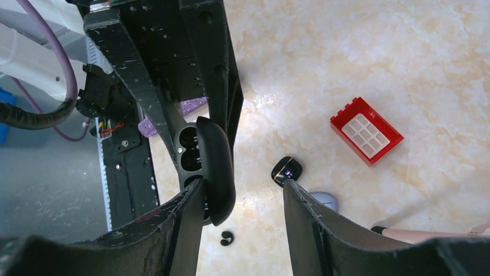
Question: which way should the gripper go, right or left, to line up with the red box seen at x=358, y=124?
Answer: Right.

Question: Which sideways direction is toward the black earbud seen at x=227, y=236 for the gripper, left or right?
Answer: Left.

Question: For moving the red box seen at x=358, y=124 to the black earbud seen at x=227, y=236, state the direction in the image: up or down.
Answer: Down.

